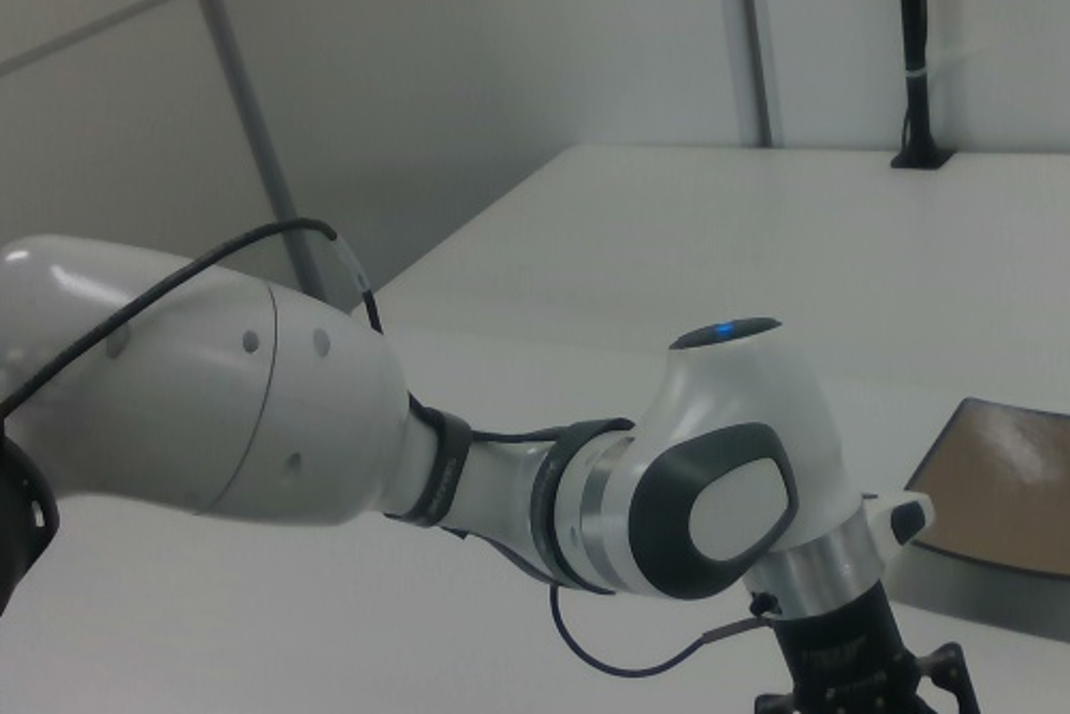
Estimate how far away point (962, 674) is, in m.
0.808
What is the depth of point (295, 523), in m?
0.585
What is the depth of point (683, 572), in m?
0.690
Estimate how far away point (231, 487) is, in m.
0.547
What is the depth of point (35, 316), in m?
0.498
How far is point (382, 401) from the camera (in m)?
0.578
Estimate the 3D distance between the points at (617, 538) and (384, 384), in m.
0.169
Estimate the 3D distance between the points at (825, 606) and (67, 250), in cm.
45.6
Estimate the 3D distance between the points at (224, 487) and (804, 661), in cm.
38.8
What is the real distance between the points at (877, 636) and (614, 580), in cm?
17.8
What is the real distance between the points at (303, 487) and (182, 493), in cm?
5.0
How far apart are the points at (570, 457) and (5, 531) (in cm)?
33.3
